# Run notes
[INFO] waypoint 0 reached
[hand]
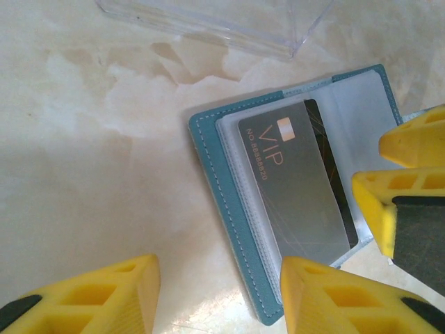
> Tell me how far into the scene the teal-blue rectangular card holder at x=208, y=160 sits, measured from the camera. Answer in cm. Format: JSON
{"value_cm": 12.2}
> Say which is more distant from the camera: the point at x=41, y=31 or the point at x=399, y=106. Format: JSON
{"value": "point at x=399, y=106"}
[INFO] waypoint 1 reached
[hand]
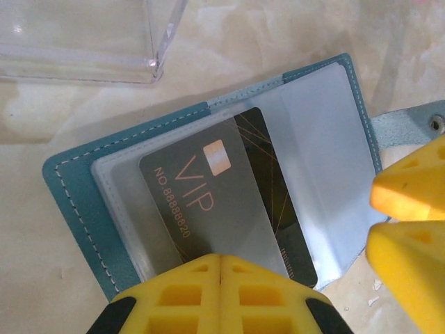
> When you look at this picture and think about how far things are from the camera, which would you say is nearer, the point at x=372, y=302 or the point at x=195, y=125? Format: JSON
{"value": "point at x=195, y=125"}
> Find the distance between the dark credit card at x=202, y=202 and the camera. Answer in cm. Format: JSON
{"value_cm": 9.4}
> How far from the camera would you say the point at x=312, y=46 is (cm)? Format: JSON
{"value_cm": 14.6}
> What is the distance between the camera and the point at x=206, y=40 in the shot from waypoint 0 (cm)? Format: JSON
{"value_cm": 13.6}
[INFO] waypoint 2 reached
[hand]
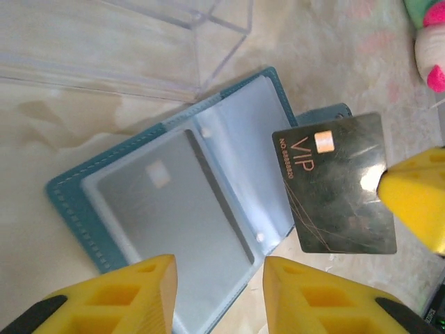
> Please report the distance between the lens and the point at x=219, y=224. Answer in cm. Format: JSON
{"value_cm": 14.4}
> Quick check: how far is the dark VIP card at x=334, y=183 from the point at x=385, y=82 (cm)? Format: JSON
{"value_cm": 26.0}
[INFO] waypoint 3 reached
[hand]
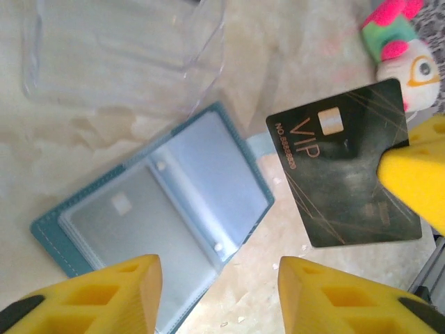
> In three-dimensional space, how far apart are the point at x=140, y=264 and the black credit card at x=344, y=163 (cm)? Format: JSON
{"value_cm": 9.6}
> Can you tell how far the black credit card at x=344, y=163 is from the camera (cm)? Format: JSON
{"value_cm": 12.3}
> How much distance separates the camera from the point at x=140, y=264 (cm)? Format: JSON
{"value_cm": 8.2}
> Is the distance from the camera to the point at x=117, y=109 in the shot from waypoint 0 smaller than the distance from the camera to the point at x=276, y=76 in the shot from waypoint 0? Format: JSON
{"value": true}
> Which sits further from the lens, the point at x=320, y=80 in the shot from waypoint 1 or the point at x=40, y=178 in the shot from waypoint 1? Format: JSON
{"value": "point at x=320, y=80 in the shot from waypoint 1"}
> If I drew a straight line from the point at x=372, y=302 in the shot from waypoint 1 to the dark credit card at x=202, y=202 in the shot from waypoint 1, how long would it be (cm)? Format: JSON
{"value_cm": 13.5}
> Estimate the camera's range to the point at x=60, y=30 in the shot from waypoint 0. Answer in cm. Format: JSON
{"value_cm": 10.7}
